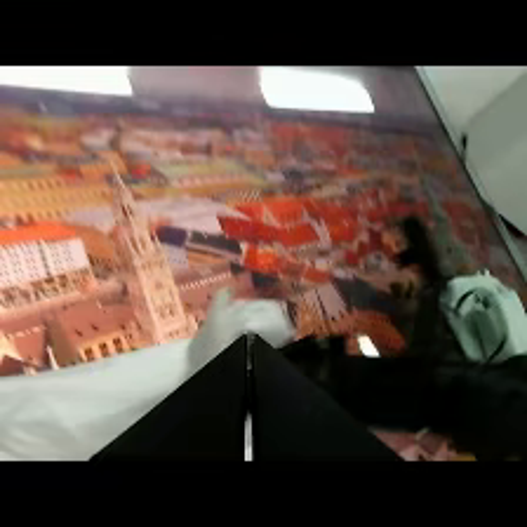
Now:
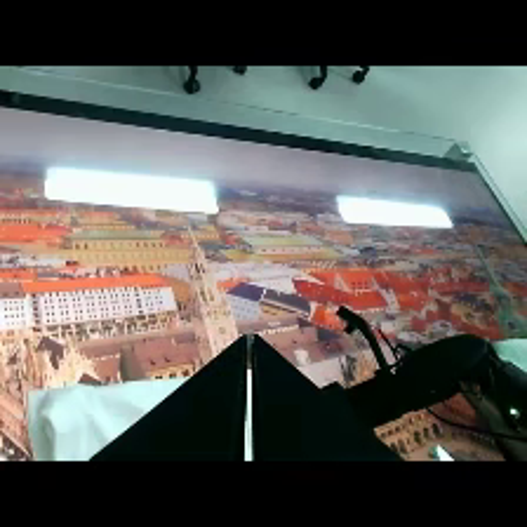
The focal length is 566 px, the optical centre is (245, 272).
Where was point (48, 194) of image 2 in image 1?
out of view
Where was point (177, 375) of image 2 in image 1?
[108, 345]
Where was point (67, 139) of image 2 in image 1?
out of view
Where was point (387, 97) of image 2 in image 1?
out of view
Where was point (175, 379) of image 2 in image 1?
[104, 348]
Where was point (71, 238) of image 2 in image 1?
out of view
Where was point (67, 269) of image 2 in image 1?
out of view
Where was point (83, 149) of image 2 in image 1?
out of view
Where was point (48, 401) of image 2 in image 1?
out of view
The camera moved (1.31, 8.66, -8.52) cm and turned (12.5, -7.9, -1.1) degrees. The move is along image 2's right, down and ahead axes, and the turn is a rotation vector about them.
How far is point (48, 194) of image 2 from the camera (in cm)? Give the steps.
Match in image 1: out of view, so can't triangulate
Depth by eye ≈ 81.2 cm
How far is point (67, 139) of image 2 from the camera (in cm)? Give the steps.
Match in image 1: out of view, so can't triangulate
Depth by eye ≈ 89.4 cm
